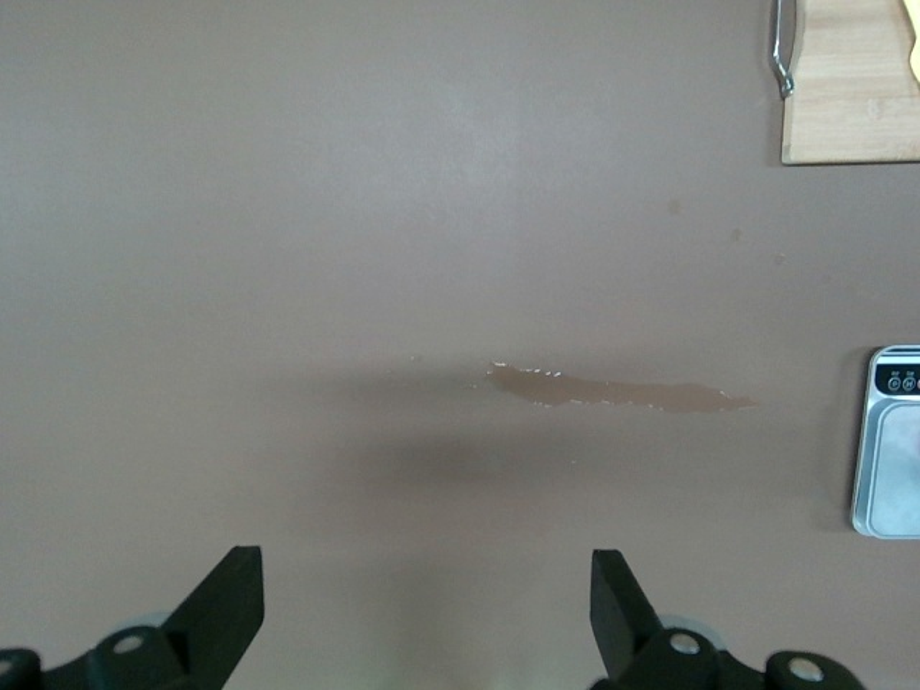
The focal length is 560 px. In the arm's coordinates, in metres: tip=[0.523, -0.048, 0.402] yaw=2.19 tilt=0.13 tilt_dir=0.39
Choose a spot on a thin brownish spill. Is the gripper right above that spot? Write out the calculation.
Thin brownish spill: pixel (541, 387)
Going straight down, the gripper lands at: (465, 326)
Error right in the image ≈ 0.076 m
Error up in the image ≈ -0.065 m
Image right, in the arm's axes = (cos(yaw), sin(yaw)) = (cos(2.19), sin(2.19)) = (-0.580, 0.814)
Image up, in the arm's axes = (-sin(yaw), cos(yaw)) = (-0.814, -0.580)
Move = error right · image right + error up · image up = 0.076 · (-0.580, 0.814) + (-0.065) · (-0.814, -0.580) = (0.009, 0.100) m
Target = tip + move = (0.523, -0.048) + (0.009, 0.100) = (0.532, 0.052) m
Length of the move = √(0.009² + 0.100²) = 0.100 m
Lined up (within 0.02 m)? 0.100 ≥ 0.02, so no
